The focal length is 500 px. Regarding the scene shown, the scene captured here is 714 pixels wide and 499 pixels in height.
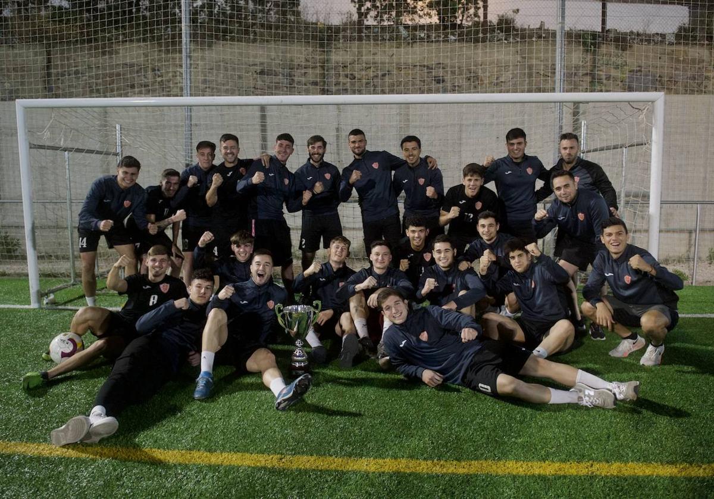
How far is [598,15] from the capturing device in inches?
327

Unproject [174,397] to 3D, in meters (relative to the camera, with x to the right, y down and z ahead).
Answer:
(-1.20, 0.97, 3.28)

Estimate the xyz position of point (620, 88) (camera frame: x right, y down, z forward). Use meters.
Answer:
(4.69, -2.86, 8.91)

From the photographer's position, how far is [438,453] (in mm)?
2535

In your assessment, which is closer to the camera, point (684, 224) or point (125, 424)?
point (125, 424)

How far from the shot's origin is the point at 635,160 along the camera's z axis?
823 centimetres

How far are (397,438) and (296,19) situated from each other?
8.25 meters

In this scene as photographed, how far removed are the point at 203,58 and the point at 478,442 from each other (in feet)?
27.1

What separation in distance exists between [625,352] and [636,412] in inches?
48.3

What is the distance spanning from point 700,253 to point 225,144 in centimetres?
841

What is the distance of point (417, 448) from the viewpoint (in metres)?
2.59

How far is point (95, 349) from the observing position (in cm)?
352

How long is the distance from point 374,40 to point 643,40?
4.75 meters

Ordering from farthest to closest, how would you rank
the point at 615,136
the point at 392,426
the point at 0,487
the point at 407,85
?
the point at 407,85
the point at 615,136
the point at 392,426
the point at 0,487

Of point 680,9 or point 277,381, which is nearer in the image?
point 277,381

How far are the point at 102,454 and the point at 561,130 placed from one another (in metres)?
6.78

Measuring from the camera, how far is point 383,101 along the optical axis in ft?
16.5

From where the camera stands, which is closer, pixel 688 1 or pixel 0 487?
pixel 0 487

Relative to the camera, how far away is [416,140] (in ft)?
16.8

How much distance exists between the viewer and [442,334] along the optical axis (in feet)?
11.2

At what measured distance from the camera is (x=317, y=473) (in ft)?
7.75

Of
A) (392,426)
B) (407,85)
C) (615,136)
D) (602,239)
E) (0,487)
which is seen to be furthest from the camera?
(407,85)

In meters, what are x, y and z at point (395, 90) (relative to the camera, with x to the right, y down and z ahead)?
(0.71, -2.89, 9.14)
